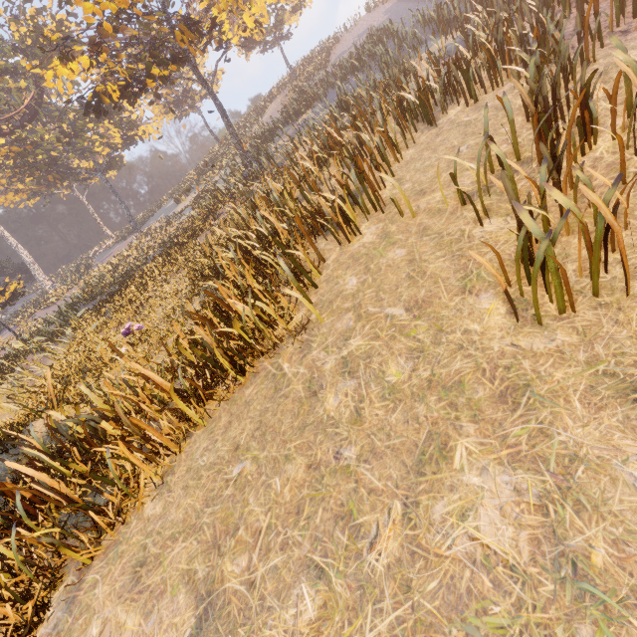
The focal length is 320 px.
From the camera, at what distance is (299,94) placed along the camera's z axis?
2969 cm

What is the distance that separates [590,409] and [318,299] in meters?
4.01

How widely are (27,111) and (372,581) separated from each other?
1657 inches

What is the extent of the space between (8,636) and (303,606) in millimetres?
3381

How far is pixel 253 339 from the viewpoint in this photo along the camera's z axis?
5.27 meters

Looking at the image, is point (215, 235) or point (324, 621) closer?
point (324, 621)

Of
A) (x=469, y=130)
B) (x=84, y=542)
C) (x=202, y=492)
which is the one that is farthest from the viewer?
(x=469, y=130)

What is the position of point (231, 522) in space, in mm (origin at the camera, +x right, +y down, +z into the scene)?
(-930, 2173, 3400)

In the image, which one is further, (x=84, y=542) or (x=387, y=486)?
(x=84, y=542)

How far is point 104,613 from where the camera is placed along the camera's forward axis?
3371 millimetres

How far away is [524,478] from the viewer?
89.6 inches

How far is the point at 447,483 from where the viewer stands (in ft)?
8.28

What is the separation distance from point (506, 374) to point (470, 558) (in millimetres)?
1487

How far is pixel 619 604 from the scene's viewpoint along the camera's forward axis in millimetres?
1682

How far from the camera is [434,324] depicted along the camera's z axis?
12.3 feet

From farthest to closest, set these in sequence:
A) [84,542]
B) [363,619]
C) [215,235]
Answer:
1. [215,235]
2. [84,542]
3. [363,619]

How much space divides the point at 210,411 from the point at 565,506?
15.2 ft

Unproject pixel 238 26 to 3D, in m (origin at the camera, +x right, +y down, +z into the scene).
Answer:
(-4.20, -15.32, 16.70)

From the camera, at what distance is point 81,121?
29.4 m

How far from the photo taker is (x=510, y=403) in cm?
268

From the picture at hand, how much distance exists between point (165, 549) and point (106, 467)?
9.36ft

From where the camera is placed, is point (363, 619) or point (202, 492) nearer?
point (363, 619)

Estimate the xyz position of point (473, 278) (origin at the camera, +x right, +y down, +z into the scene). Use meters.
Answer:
(1.90, -0.50, 3.92)
